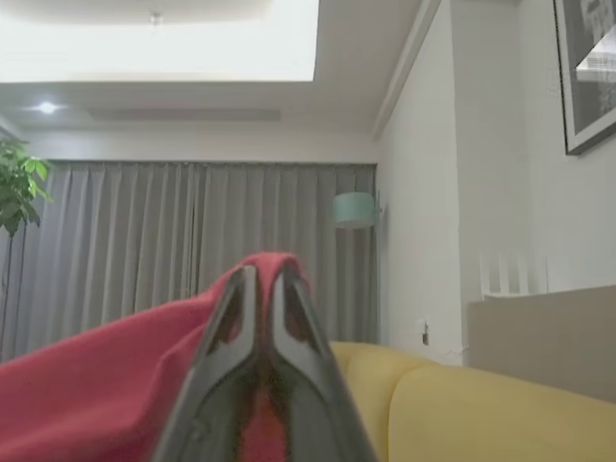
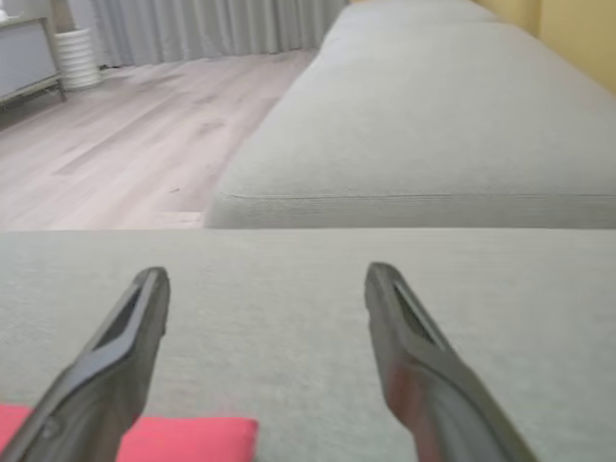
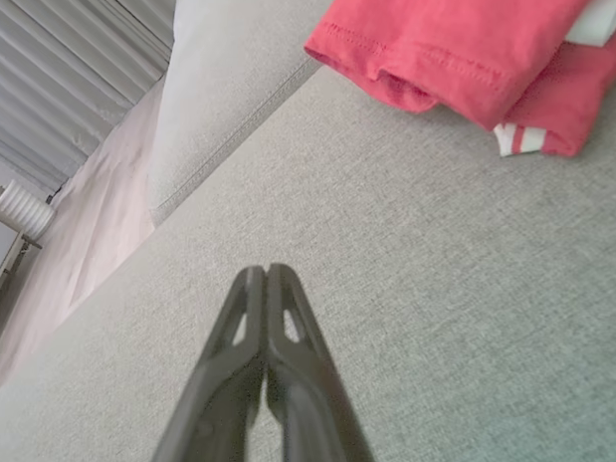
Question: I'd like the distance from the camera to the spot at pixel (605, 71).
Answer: About 0.17 m

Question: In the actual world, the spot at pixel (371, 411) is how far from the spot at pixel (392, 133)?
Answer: About 0.14 m

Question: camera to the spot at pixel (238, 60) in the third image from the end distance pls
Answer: About 3.19 m

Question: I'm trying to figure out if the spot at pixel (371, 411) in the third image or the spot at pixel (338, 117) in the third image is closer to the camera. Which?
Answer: The spot at pixel (371, 411) in the third image

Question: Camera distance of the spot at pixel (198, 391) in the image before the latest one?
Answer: About 0.24 m

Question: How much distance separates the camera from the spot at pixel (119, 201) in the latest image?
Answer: About 2.26 m

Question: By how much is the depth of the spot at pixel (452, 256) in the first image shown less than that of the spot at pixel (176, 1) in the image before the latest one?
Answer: 1.58 m

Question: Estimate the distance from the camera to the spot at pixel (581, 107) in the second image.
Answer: About 0.66 m

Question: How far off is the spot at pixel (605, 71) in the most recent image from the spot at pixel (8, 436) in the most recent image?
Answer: About 0.47 m

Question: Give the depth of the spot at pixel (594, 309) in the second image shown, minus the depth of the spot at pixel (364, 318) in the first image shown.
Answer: -3.52 m

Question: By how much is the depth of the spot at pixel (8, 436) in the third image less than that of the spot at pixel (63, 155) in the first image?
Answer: 3.55 m

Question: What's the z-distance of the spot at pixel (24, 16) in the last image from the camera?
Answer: About 3.24 m

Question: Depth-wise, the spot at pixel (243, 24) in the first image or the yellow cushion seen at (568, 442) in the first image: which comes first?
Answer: The yellow cushion seen at (568, 442) in the first image

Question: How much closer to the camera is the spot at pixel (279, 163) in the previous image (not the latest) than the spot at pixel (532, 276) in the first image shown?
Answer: 1.26 m

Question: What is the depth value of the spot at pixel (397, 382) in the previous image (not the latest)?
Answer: About 0.09 m

